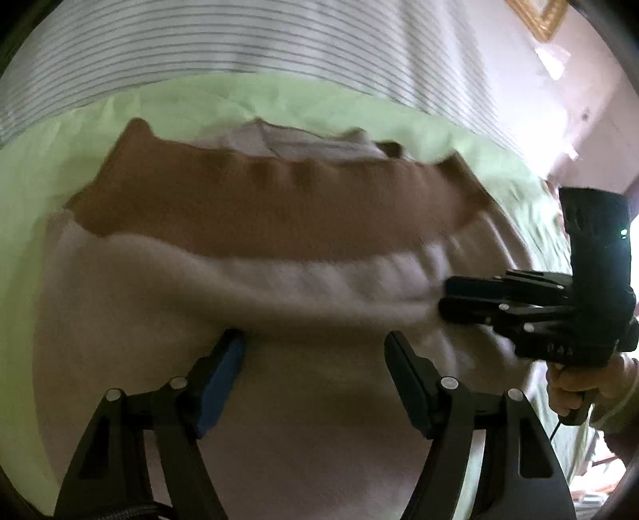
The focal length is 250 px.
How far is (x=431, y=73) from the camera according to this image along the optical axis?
201 mm

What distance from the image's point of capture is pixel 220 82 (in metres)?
0.16

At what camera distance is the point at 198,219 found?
12.8cm

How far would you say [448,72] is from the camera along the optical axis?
0.20m

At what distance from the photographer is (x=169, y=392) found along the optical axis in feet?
0.21

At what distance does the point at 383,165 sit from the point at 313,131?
0.223ft

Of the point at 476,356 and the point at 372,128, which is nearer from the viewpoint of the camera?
the point at 476,356

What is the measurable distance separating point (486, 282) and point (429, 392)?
0.424ft

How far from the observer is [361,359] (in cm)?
12.1

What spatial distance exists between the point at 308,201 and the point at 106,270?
130 mm

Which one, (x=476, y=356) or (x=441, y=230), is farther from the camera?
(x=441, y=230)

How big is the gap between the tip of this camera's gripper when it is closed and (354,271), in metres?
0.04

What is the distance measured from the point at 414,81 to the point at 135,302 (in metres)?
0.33

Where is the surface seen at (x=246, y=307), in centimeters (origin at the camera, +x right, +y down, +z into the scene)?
(-3.4, 2.0, 11.3)

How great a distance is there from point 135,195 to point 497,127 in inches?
19.60

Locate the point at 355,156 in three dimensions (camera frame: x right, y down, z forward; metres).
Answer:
(0.032, -0.091, 0.190)

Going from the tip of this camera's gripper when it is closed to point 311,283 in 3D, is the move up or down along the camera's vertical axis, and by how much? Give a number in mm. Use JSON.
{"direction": "up", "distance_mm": 25}

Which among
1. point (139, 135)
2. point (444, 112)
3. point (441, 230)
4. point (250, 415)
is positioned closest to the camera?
point (250, 415)

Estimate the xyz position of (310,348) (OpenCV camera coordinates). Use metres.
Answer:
(-0.003, 0.041, 0.118)

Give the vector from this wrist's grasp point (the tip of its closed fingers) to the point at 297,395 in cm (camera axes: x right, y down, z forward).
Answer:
(-0.9, 2.7, -2.5)

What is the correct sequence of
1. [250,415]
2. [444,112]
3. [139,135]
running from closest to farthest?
[250,415], [139,135], [444,112]

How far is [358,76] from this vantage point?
0.20 m

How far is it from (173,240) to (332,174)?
4.60 inches

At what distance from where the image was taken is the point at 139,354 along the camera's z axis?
3.54 inches

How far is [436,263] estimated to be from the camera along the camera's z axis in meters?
0.17

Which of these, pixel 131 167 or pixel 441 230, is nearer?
pixel 131 167

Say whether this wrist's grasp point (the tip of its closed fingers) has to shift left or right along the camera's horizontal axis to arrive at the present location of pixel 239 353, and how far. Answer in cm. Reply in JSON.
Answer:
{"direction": "left", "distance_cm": 3.5}
